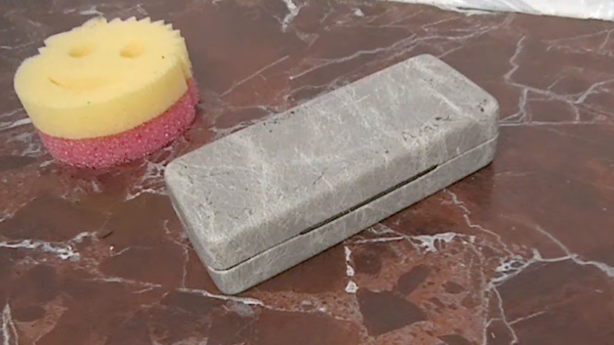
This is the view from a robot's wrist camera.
Find the true width of the sponge at (109, 87).
=> 9.2 cm
Can you tell how far the sponge at (109, 87) is from the camera?
=> 34.3 cm
